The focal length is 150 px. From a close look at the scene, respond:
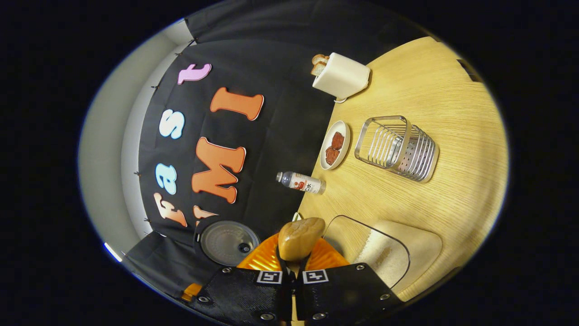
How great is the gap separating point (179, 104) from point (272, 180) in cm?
79.4

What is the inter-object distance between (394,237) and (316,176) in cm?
53.8

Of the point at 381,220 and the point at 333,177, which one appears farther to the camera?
the point at 333,177

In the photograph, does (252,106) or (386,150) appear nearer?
(386,150)

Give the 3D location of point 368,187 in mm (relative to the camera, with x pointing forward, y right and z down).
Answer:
(313, 191, 60)

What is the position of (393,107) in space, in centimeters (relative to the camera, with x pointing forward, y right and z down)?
(27.4, 26.8, -17.3)

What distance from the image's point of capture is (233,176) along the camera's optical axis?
73.8 cm

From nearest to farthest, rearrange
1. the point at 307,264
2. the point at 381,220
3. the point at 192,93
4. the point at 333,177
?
the point at 307,264 → the point at 381,220 → the point at 333,177 → the point at 192,93

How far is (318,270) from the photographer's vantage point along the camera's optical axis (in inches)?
2.57

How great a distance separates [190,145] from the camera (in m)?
0.672

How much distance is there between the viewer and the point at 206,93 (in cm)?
62.4

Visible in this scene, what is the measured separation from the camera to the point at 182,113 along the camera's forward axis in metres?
0.626

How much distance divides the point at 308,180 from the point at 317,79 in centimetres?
43.2

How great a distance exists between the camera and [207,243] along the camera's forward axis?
0.326m

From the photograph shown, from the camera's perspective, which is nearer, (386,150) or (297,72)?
(386,150)

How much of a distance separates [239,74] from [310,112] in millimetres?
479

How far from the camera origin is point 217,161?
70.8 centimetres

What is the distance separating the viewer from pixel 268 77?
25.31 inches

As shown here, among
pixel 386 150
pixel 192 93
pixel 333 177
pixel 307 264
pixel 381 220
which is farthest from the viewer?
pixel 192 93

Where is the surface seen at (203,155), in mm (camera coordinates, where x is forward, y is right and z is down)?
(690, -477, -63)

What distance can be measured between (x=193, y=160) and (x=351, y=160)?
0.790 m

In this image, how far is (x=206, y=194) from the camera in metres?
0.745

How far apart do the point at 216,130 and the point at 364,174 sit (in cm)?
71.5
